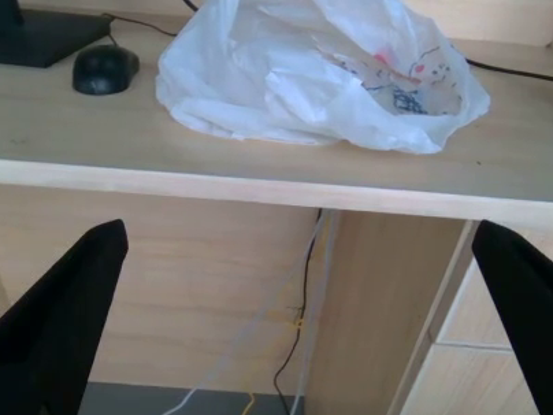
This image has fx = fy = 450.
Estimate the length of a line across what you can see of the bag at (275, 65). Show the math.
Real span ≈ 27.2 cm
Endpoints: (162, 56), (476, 81)
Apparent span = √((476 − 162)² + (81 − 56)²) = 315 px
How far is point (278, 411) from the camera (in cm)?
111.9
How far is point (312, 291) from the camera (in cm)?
93.5
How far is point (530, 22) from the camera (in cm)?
66.8
